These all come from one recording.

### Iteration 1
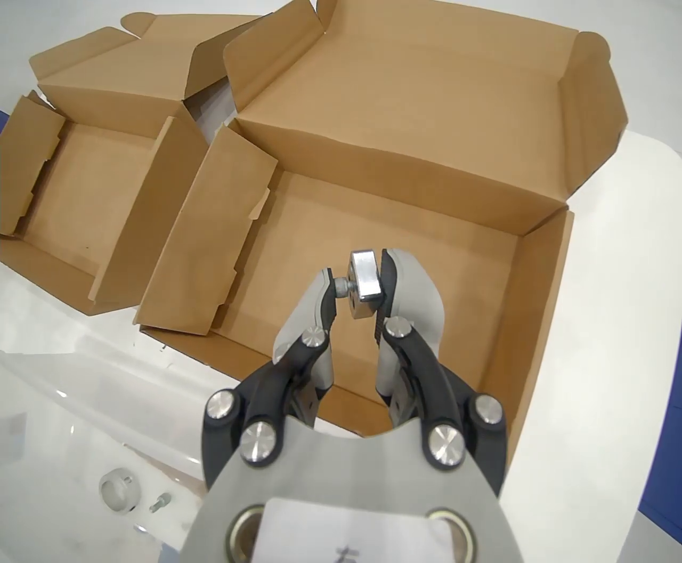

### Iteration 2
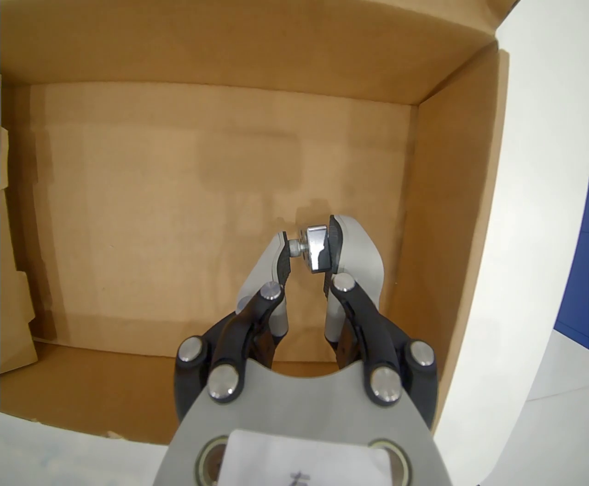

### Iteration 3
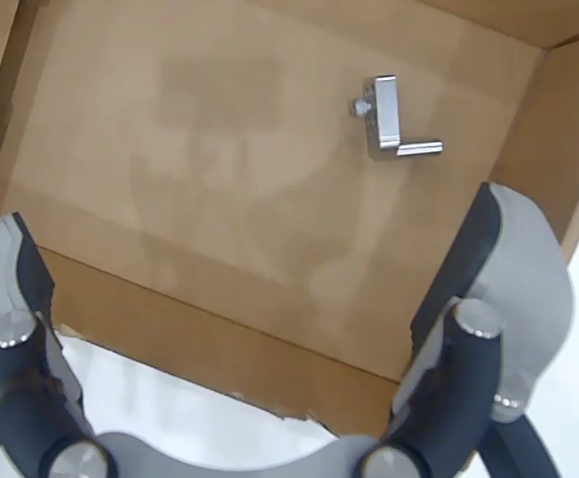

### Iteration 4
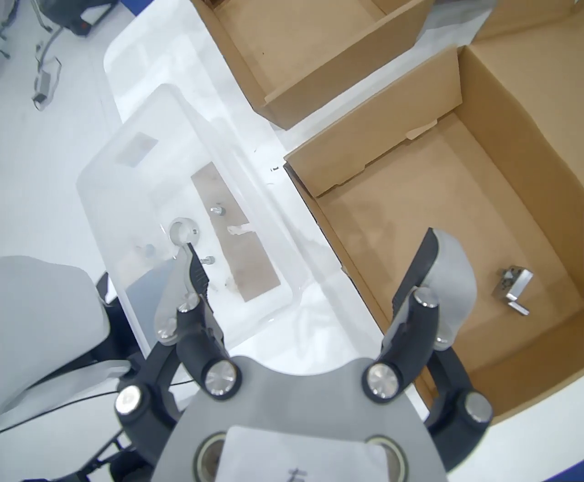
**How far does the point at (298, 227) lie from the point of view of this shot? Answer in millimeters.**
The distance from the camera to the point at (298, 227) is 299 millimeters.

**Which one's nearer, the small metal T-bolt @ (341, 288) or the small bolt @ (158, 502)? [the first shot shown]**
Comparing the small metal T-bolt @ (341, 288) and the small bolt @ (158, 502), the smaller distance from the camera belongs to the small metal T-bolt.

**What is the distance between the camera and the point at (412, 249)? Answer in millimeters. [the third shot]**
The camera is separated from the point at (412, 249) by 249 millimeters.

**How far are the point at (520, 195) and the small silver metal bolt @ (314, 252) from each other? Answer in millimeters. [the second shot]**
In the real scene, the point at (520, 195) and the small silver metal bolt @ (314, 252) are separated by 183 millimeters, point to point.

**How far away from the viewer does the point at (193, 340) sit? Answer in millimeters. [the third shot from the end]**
The camera sees the point at (193, 340) at a depth of 72 millimeters.

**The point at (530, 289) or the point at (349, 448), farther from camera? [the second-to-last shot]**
Of the point at (530, 289) and the point at (349, 448), the more remote from the camera is the point at (530, 289).

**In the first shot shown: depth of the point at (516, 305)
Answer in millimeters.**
The range from the camera to the point at (516, 305) is 227 millimeters.

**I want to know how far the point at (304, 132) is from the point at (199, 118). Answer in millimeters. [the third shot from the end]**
The distance of the point at (304, 132) from the point at (199, 118) is about 69 millimeters.

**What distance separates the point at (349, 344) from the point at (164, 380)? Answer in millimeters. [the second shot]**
Measured point to point, the point at (349, 344) and the point at (164, 380) are 157 millimeters apart.

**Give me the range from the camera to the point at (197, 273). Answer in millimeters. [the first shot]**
The depth at the point at (197, 273) is 237 millimeters.

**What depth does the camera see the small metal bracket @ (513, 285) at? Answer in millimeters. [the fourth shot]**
Measured from the camera, the small metal bracket @ (513, 285) is 214 millimeters away.

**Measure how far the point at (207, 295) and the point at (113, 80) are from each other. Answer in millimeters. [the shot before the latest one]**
The distance separating the point at (207, 295) and the point at (113, 80) is roughly 133 millimeters.

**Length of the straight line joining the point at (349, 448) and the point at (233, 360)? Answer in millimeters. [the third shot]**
Straight-line distance, the point at (349, 448) to the point at (233, 360): 156 millimeters.

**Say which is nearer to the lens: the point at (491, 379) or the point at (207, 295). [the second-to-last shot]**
Looking at the point at (491, 379) and the point at (207, 295), the camera sits closer to the point at (491, 379).

